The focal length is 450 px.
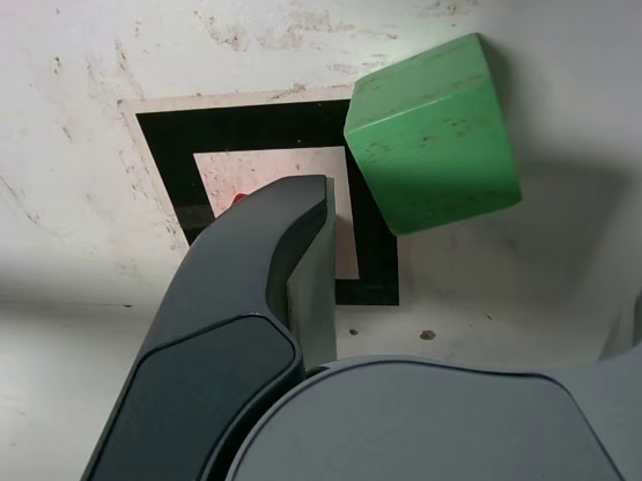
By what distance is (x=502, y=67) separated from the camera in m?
0.142

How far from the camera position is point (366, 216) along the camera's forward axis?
189 mm

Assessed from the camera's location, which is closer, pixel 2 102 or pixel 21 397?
pixel 2 102

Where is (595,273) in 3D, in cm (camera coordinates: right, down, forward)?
(11.6, 1.4, 19.1)

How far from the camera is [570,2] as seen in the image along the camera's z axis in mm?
127

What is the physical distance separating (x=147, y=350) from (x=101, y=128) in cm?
13.6

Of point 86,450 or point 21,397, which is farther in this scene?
point 86,450

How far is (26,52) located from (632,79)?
0.204m

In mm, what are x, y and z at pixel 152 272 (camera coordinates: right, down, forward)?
(-87, 16, 232)

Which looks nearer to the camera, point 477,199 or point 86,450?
point 477,199

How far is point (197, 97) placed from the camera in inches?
6.42

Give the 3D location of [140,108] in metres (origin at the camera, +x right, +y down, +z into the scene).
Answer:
(-0.068, -0.050, 0.169)

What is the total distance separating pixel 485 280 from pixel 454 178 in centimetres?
9.1

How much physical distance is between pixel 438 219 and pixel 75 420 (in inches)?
14.30

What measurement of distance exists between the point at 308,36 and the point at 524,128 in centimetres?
7.9

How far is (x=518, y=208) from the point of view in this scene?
17.6cm

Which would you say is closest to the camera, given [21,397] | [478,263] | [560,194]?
[560,194]

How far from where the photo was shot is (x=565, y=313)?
0.686 ft

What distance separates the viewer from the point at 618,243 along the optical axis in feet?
0.589

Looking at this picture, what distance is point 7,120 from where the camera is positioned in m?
0.181

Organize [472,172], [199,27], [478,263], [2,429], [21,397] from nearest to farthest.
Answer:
1. [472,172]
2. [199,27]
3. [478,263]
4. [21,397]
5. [2,429]

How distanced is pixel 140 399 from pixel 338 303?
16.5 centimetres

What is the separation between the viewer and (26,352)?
30.4 cm
